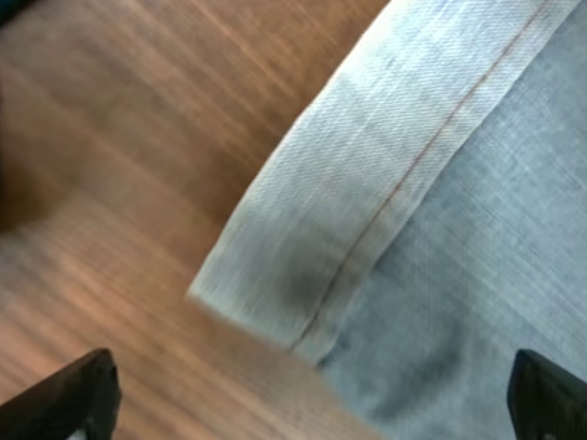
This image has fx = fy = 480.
What's the 3D distance the surface at (432, 294) to the surface at (548, 192) in centimetres?
approx 4.1 cm
Where along the depth axis is the surface at (182, 113), counting from the camera in centimetres?
I'd say 10.6 cm.
What's the range from the camera to the surface at (254, 52) in centimetres?
Depth: 10.3 cm.
